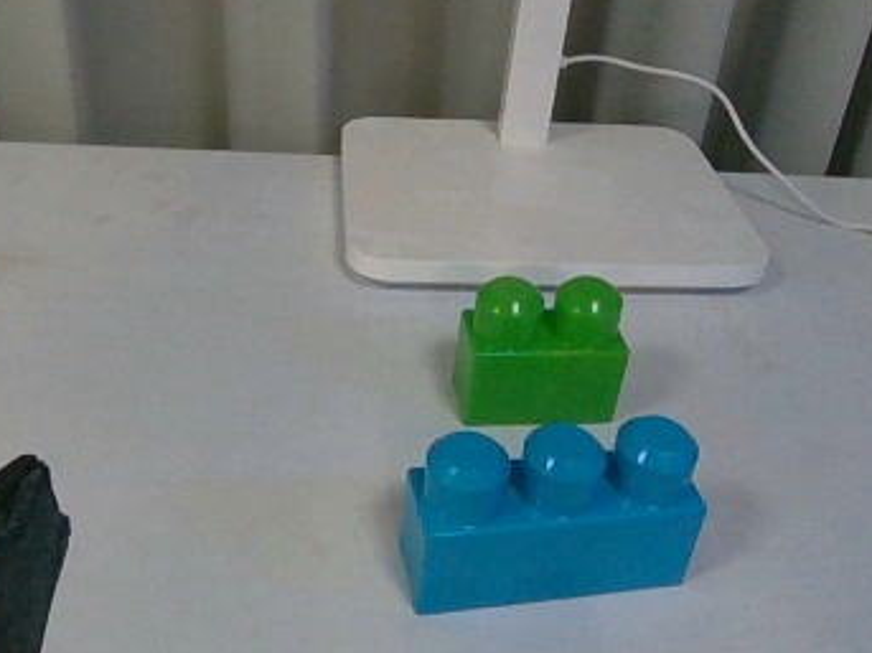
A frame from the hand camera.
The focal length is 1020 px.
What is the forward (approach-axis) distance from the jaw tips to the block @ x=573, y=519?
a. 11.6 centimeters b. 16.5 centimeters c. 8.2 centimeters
b

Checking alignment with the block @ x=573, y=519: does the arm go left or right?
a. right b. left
a

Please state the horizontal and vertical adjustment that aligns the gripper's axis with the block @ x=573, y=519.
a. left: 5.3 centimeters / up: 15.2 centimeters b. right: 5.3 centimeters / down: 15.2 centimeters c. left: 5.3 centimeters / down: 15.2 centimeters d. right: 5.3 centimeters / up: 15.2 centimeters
b

